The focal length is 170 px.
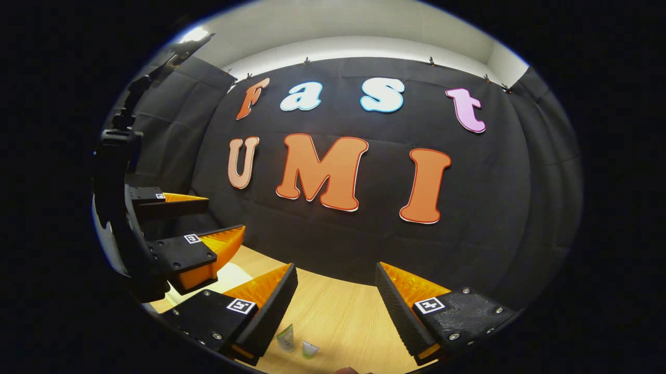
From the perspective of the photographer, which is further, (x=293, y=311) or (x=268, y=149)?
(x=268, y=149)

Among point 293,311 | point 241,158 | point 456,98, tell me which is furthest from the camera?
point 241,158

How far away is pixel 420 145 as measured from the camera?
49.2 centimetres

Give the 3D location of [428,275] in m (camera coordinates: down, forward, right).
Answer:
(0.360, 0.486, 0.361)

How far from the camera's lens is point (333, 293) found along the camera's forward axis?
0.511m

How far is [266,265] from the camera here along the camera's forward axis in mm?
627

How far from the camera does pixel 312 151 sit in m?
0.607

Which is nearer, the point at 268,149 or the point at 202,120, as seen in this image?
the point at 268,149

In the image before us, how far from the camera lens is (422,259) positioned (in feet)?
1.626

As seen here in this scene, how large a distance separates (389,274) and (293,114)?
758mm

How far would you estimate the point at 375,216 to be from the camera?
21.38 inches

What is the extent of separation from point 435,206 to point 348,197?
0.301 meters

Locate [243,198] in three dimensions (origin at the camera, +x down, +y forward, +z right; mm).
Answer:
(35, 731, -442)

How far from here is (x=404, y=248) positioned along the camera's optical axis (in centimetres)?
51.6

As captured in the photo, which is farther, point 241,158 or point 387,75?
point 241,158

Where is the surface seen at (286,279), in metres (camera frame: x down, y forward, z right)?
(0.078, 0.112, -0.038)

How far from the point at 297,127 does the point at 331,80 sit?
31.9cm

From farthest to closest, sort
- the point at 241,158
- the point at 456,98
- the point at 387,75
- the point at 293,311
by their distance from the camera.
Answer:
1. the point at 241,158
2. the point at 387,75
3. the point at 456,98
4. the point at 293,311

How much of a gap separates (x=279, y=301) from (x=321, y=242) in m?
0.540

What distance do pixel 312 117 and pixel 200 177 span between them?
35.44 inches

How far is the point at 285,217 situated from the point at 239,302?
61.2 cm

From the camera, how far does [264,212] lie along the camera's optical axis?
2.269 feet

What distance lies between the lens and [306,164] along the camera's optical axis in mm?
612
